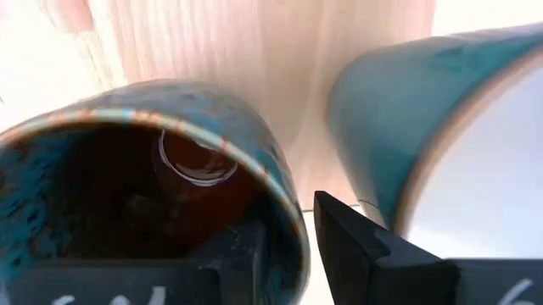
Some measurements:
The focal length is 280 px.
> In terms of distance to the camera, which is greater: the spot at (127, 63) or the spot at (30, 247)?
the spot at (127, 63)
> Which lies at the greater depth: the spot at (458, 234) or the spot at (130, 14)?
the spot at (130, 14)
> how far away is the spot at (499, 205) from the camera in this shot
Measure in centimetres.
around 8.1 cm
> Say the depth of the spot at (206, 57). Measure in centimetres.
around 17.1 cm
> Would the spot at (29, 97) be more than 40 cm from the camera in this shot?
no
